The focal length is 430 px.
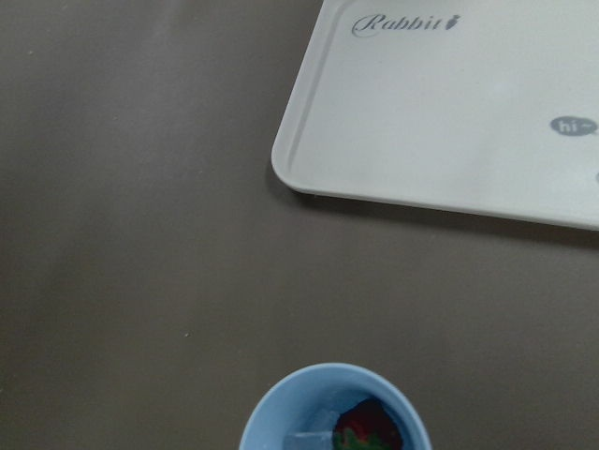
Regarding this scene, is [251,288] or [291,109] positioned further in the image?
[291,109]

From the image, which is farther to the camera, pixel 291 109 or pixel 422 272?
pixel 291 109

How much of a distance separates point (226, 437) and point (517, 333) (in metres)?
0.181

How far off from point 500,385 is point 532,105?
0.193m

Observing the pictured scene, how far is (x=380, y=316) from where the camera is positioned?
10.58 inches

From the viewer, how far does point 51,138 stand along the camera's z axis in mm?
412

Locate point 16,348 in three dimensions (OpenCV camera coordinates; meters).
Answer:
(-0.211, 0.093, 0.321)

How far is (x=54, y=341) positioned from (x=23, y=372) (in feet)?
0.096

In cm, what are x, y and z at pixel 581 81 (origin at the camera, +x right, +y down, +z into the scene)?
(19.8, -10.0, 30.4)

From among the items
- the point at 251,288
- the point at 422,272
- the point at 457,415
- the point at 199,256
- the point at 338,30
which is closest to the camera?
the point at 457,415

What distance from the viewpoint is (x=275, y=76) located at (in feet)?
1.237

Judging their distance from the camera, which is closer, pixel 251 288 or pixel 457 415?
pixel 457 415

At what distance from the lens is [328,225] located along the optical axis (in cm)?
30.4

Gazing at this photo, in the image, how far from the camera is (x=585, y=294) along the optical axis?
24.7 centimetres

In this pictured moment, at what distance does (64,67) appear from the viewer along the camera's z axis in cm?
45.6

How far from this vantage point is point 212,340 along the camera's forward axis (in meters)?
0.288

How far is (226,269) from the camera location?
30.8cm

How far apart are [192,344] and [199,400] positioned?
0.036 m

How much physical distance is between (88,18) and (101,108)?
0.147m

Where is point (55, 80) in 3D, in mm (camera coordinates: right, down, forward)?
(-255, -149, 450)

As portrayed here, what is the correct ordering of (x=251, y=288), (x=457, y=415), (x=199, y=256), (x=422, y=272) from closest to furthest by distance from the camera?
(x=457, y=415)
(x=422, y=272)
(x=251, y=288)
(x=199, y=256)

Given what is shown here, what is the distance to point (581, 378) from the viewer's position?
0.755 feet

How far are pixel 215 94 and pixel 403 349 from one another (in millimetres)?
267
